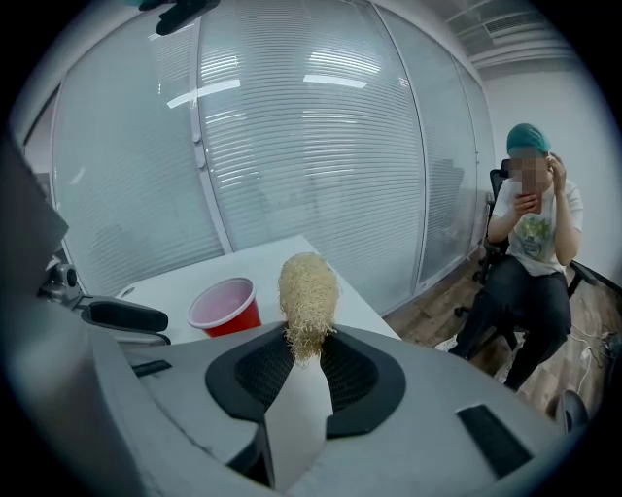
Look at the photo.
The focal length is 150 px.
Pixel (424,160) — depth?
Roughly 62.6cm from the viewpoint.
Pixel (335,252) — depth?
Roughly 65.8cm from the viewpoint.
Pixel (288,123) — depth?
Roughly 42.8cm from the viewpoint.
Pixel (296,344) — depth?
Roughly 8.8cm from the viewpoint.
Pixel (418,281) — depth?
Roughly 94.8cm from the viewpoint.
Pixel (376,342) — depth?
Roughly 7.0cm from the viewpoint.
